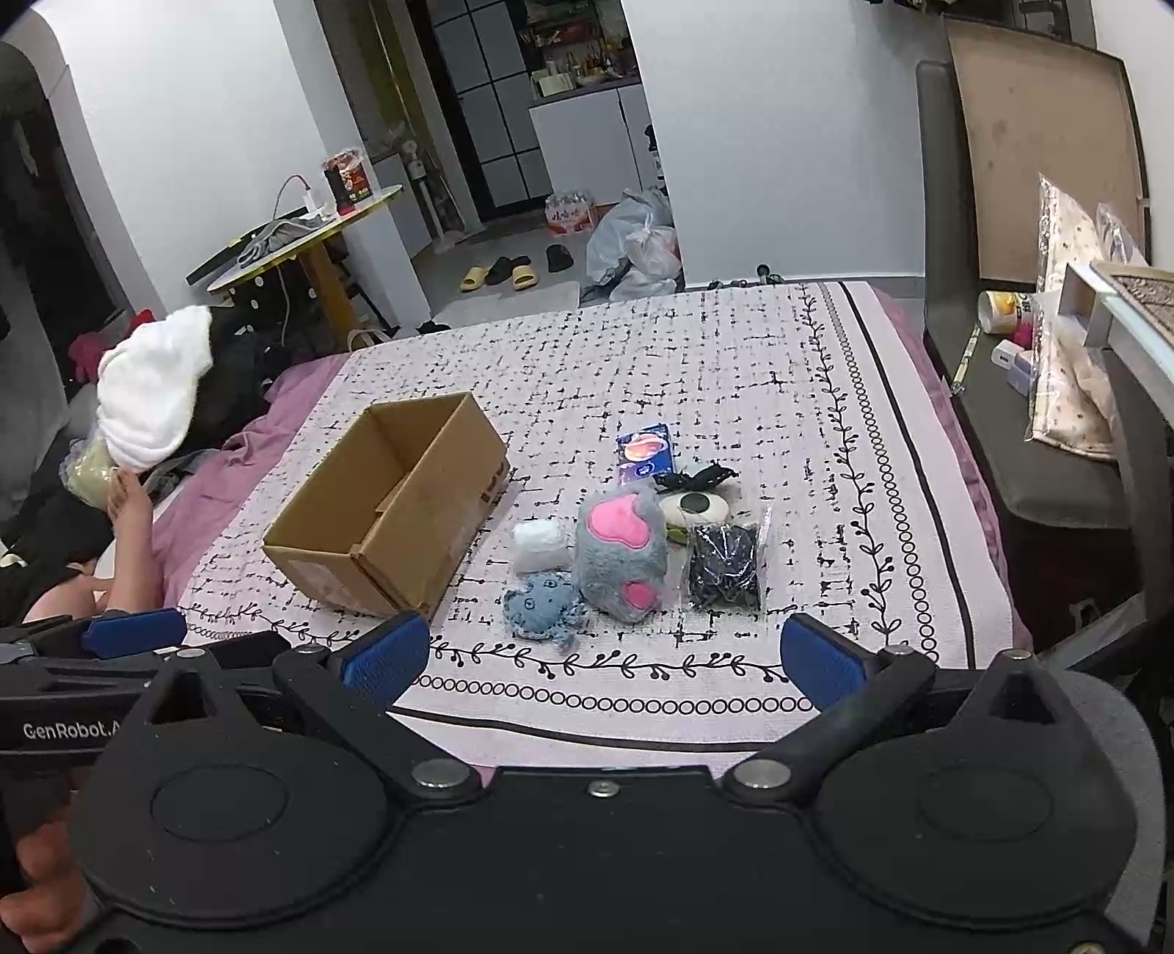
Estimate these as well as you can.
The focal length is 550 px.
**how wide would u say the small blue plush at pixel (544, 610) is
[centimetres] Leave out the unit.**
6.4

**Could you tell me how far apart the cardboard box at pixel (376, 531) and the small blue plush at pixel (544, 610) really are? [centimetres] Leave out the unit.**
14.3

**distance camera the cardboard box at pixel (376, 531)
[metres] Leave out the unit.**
0.390

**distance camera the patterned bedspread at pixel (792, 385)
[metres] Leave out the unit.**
0.585

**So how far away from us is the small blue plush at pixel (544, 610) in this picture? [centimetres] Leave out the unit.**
41.8

